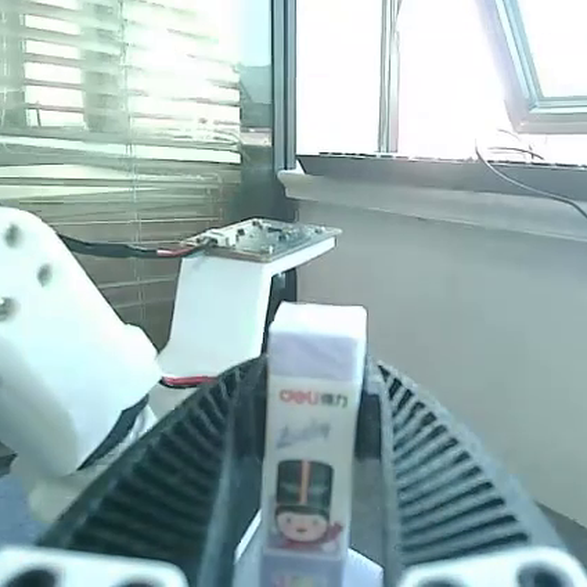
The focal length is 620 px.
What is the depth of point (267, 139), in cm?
82.1
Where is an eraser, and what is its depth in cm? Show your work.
Position in the image: (314, 450)
Edge pixels: (265, 444), (355, 448)
Apparent span = sqrt((355 - 265)^2 + (448 - 444)^2) = 90 px
Physical span ≈ 1.7 cm
Distance = focal length * physical span / apparent span = 620 * 1.7 / 90 = 11.7 cm
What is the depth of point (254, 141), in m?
0.811
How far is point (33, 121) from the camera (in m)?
0.654
